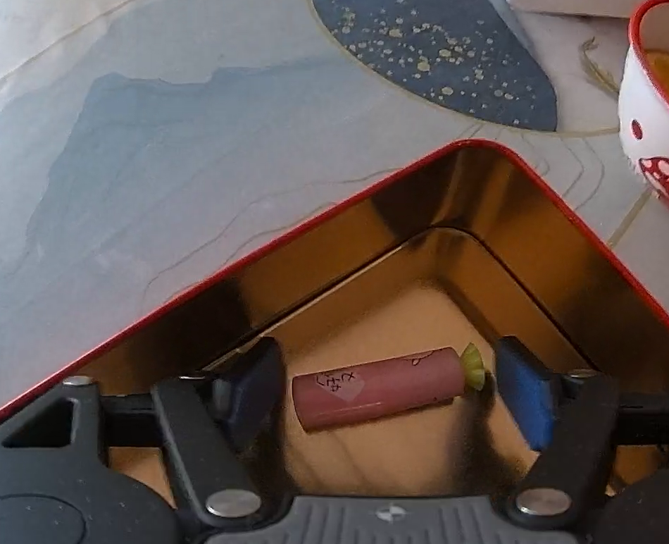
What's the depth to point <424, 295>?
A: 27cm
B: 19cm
B
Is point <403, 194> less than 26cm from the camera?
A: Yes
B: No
A
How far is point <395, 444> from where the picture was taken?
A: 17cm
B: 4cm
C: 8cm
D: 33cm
A
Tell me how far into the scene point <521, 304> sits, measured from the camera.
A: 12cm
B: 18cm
B
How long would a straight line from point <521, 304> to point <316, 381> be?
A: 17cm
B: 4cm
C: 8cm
C
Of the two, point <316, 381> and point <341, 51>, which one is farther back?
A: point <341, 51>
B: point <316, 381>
A
